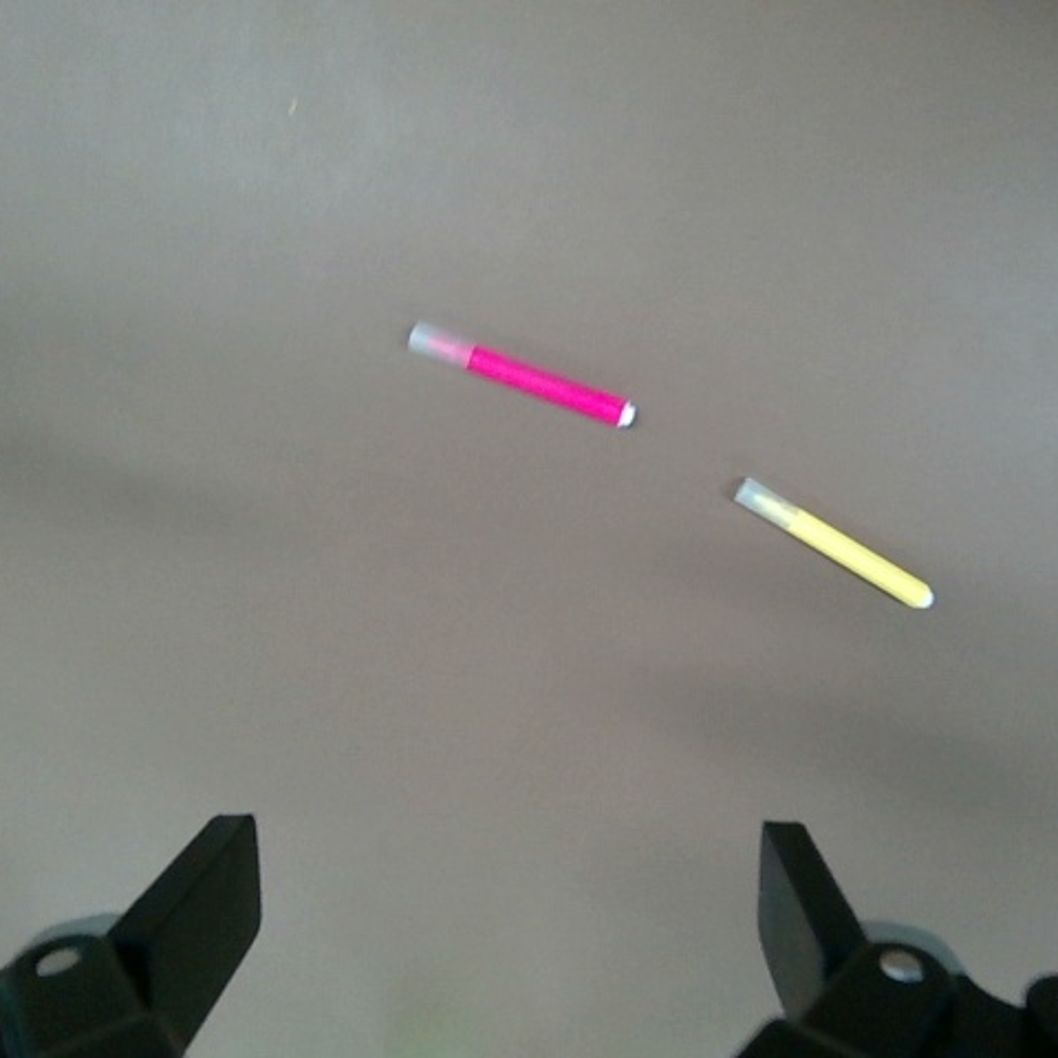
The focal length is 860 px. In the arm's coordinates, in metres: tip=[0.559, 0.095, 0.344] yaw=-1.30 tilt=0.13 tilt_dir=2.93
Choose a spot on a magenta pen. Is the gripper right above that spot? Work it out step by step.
Magenta pen: at (428, 340)
Going straight down, the gripper lands at: (586, 495)
Error right in the picture ~ -0.089 m
Error up in the picture ~ 0.090 m
Picture right, in the arm's axes = (cos(yaw), sin(yaw)) = (cos(-1.30), sin(-1.30)) = (0.267, -0.964)
Picture up, in the arm's axes = (-sin(yaw), cos(yaw)) = (0.964, 0.267)
Move = error right * picture right + error up * picture up = -0.089 * (0.267, -0.964) + 0.090 * (0.964, 0.267) = (0.063, 0.110) m
Goal = tip + move = (0.559, 0.095) + (0.063, 0.110) = (0.622, 0.205) m
Distance to move = sqrt(0.063**2 + 0.110**2) = 0.127 m
Lined up (within 0.02 m)? 0.127 >= 0.02, so no
